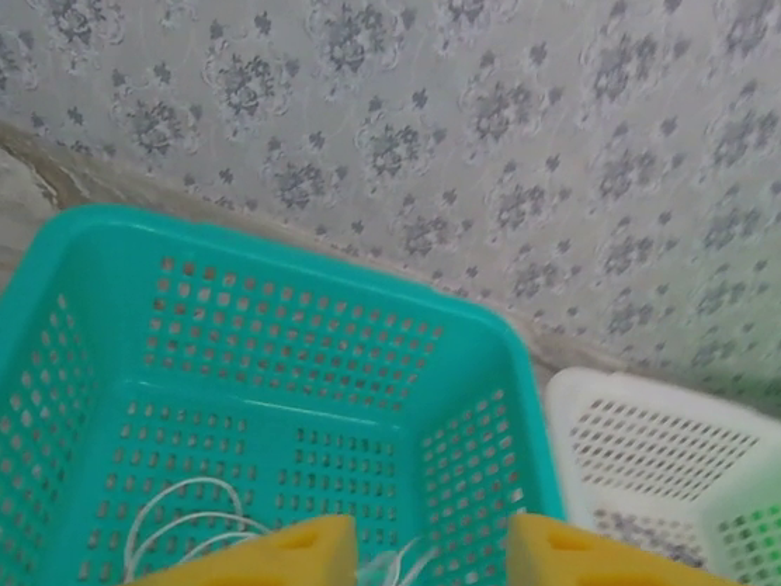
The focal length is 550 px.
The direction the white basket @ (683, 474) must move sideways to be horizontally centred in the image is left.
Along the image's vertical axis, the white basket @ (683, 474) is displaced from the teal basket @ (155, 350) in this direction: down.
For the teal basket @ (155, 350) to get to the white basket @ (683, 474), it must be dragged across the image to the right.
